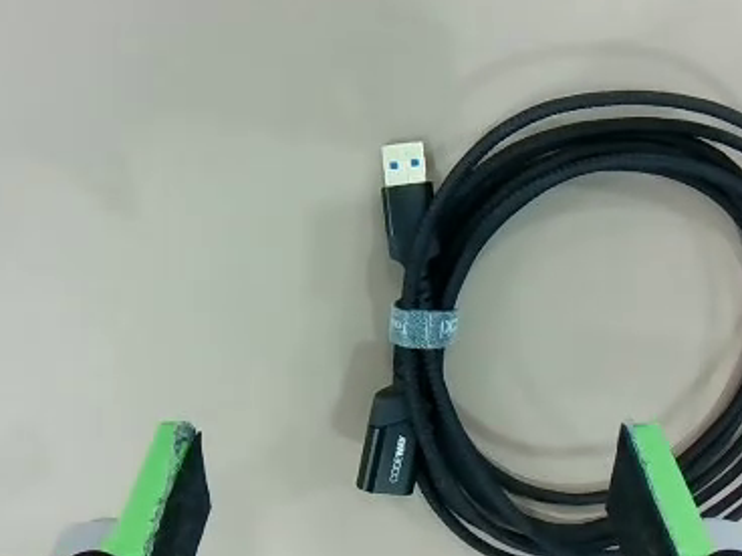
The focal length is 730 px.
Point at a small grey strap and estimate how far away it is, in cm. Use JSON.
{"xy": [412, 327], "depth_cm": 20.2}
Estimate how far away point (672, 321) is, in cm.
22.7
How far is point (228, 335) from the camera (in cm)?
22.3
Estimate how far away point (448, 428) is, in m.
0.210
